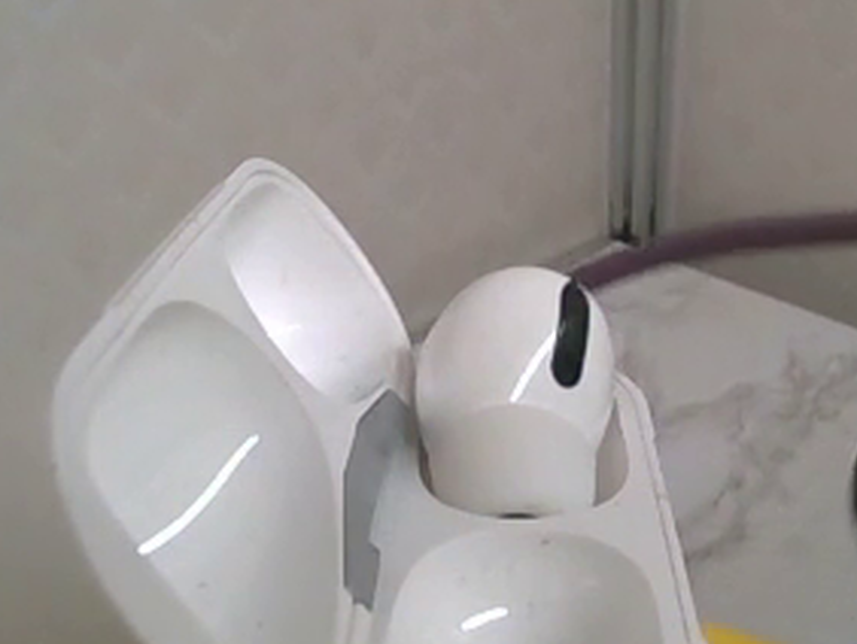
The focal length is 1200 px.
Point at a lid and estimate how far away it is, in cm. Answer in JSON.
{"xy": [165, 627], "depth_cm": 5.7}
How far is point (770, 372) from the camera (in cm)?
73.5
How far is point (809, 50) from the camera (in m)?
0.816
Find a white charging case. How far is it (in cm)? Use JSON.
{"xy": [205, 560], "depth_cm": 6.3}
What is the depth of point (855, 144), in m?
0.817
